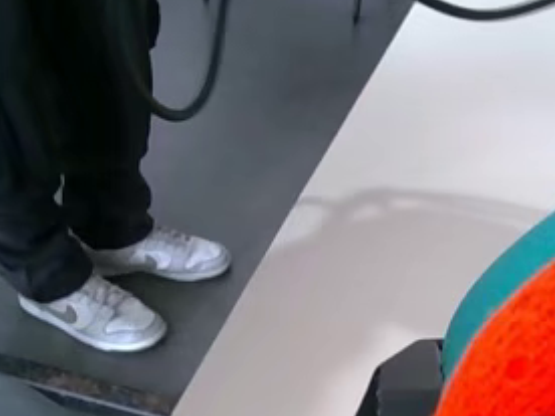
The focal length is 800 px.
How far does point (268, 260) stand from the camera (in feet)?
1.338

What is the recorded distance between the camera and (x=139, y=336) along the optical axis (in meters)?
1.158

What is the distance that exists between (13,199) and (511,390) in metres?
1.033

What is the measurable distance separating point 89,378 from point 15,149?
332mm

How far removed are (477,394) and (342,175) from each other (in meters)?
0.401

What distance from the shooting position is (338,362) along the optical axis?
0.356 m

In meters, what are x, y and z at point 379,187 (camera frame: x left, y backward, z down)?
(-0.057, -0.446, -0.011)

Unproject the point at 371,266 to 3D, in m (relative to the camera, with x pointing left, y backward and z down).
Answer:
(-0.047, -0.400, 0.030)

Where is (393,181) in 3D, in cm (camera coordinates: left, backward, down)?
(-6.6, -45.0, -1.5)

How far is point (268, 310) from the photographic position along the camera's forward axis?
38.2 centimetres

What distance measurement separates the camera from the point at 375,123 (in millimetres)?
493

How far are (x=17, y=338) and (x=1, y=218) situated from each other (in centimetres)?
22.9

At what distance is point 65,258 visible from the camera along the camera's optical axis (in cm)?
112.1

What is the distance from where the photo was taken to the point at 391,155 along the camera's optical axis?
468mm

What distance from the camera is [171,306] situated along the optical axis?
1.232 m

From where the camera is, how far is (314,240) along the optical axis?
0.418 metres
